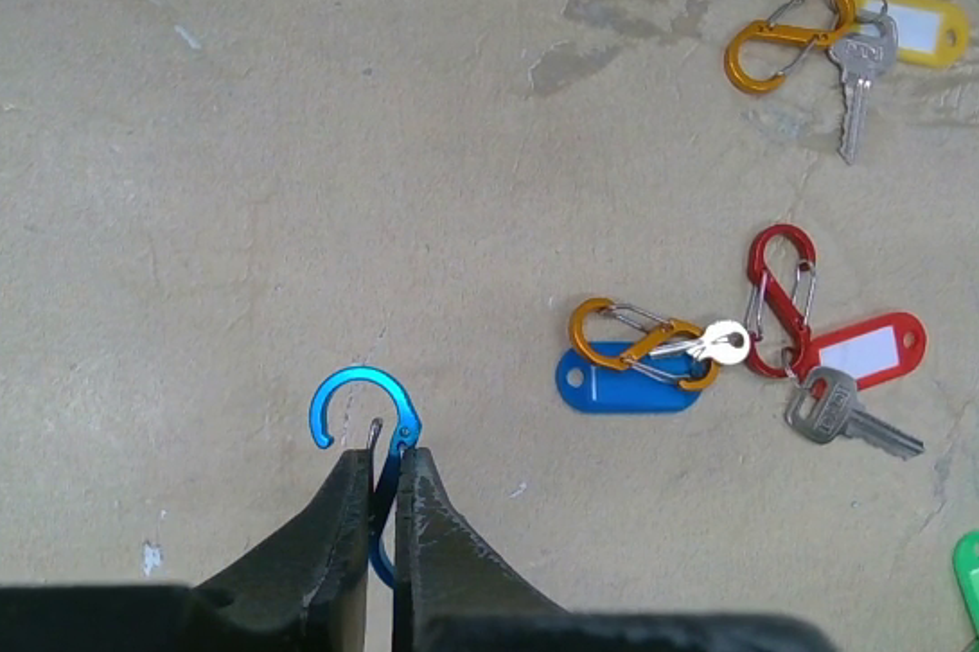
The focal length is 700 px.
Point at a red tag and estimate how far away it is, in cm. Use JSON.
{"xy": [879, 349], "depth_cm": 23.3}
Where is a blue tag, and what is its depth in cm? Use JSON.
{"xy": [604, 390], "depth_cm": 21.6}
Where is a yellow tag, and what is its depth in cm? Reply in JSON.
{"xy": [931, 26], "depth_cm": 24.6}
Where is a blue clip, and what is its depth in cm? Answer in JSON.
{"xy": [408, 430], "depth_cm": 14.7}
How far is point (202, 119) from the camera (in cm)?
20.4
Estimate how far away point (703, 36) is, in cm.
23.4
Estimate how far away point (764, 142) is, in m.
0.23
